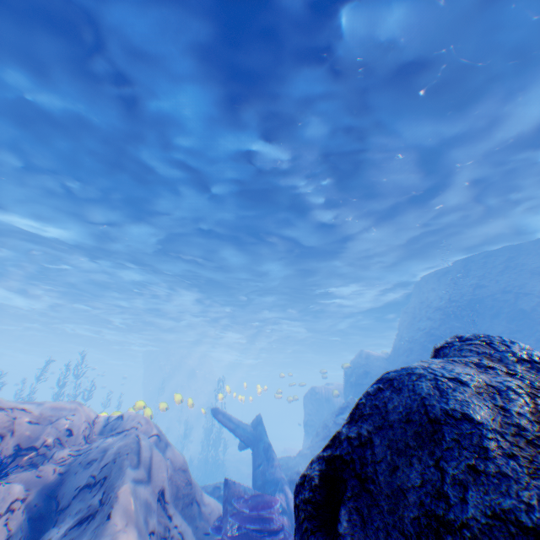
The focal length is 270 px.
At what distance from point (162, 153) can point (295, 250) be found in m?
8.53

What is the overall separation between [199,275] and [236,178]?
9.73 meters

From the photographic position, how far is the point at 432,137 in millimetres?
9211

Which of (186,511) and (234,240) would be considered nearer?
(186,511)

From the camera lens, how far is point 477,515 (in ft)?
2.73

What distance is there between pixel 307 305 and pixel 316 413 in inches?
330

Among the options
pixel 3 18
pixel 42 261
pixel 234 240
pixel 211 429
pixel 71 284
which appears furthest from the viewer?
pixel 211 429

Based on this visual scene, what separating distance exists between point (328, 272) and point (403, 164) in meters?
9.07

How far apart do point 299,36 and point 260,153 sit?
3669 mm

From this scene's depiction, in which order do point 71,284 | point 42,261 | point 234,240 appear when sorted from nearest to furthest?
point 234,240 < point 42,261 < point 71,284

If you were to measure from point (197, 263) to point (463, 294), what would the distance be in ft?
52.7

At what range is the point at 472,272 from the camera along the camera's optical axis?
1542cm

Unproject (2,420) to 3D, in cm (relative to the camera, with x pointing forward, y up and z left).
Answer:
(539, -300, 533)

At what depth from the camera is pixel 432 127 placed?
29.2 feet

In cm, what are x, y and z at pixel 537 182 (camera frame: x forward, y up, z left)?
(1078, 349, -1066)

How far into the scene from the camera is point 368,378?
57.7 feet

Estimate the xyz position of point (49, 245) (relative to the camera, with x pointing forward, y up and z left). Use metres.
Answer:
(16.14, 1.49, 13.19)

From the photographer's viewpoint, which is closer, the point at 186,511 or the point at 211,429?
the point at 186,511

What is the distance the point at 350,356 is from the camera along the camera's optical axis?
141 ft

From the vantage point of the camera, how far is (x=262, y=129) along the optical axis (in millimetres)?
9133

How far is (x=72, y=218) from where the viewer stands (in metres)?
13.8

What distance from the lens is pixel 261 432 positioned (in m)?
12.6

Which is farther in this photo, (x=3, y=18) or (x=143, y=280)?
(x=143, y=280)
